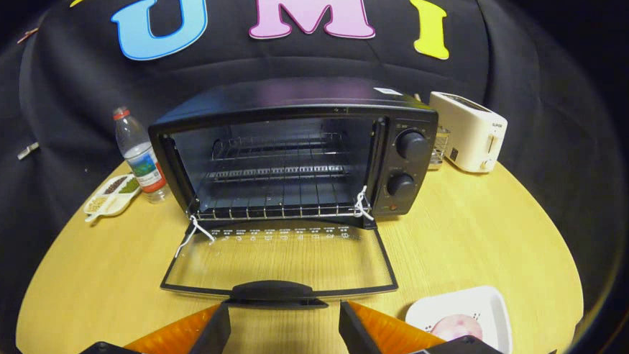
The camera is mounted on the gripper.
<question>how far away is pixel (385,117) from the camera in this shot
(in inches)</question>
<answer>Around 9.9 inches.</answer>
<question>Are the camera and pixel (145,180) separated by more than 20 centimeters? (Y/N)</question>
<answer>Y</answer>
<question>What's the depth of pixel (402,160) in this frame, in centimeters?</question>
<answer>28.5 centimeters.</answer>
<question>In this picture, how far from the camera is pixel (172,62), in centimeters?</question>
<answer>It's roughly 52.3 centimeters from the lens.</answer>
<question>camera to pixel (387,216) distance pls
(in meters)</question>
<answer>Maybe 0.355 meters.</answer>
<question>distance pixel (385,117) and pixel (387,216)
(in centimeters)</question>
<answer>The distance is about 18.3 centimeters.</answer>
